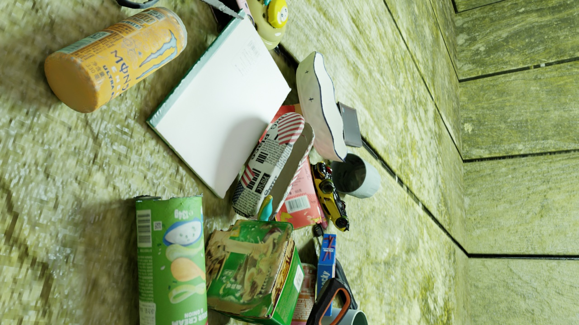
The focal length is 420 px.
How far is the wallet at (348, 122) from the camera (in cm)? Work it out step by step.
Edge pixels: (346, 105), (354, 147)
Real size ≈ 9.9 cm
Apparent size = √((354 - 346)² + (147 - 105)²) = 43 px
Distance = focal length · real size / apparent size = 420 · 9.9 / 43 = 96.7 cm
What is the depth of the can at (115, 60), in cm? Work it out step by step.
Edge pixels: (52, 91), (185, 27)
Real size ≈ 14.6 cm
Apparent size = √((185 - 52)² + (91 - 27)²) = 148 px
Distance = focal length · real size / apparent size = 420 · 14.6 / 148 = 41.4 cm
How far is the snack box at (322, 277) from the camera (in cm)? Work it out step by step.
Edge pixels: (330, 234), (324, 315)
Real size ≈ 13.9 cm
Apparent size = √((330 - 324)² + (315 - 234)²) = 81 px
Distance = focal length · real size / apparent size = 420 · 13.9 / 81 = 72.1 cm
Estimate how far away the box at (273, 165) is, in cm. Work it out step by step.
Edge pixels: (299, 113), (246, 217)
Real size ≈ 16.2 cm
Apparent size = √((299 - 246)² + (217 - 113)²) = 117 px
Distance = focal length · real size / apparent size = 420 · 16.2 / 117 = 58.2 cm
